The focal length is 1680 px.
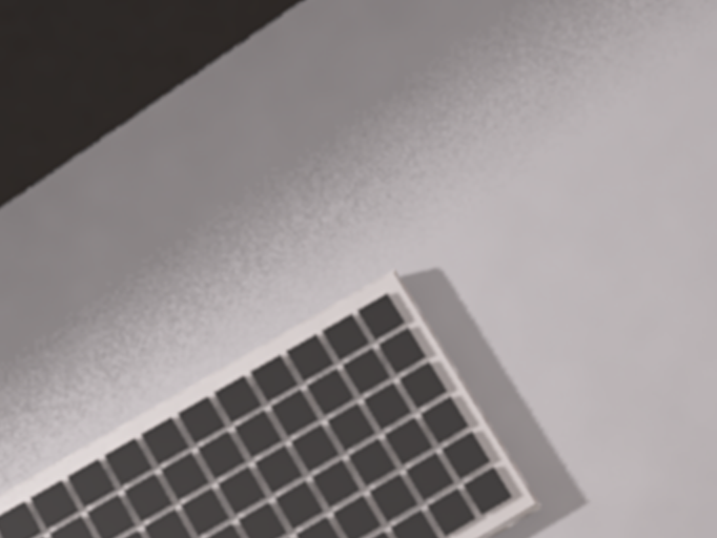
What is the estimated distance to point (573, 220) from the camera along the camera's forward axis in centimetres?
79.9

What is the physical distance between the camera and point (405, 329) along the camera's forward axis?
30.30 inches

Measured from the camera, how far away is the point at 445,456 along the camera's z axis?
753mm

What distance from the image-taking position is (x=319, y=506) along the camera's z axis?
74.7 centimetres

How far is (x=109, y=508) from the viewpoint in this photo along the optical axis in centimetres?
75.2

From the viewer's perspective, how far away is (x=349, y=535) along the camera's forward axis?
742mm

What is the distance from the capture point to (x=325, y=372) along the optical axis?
76.9cm

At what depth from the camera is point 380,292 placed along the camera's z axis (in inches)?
30.66

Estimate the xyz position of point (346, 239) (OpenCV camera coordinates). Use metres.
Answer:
(-0.006, -0.014, 0.803)

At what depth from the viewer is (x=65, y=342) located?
795mm
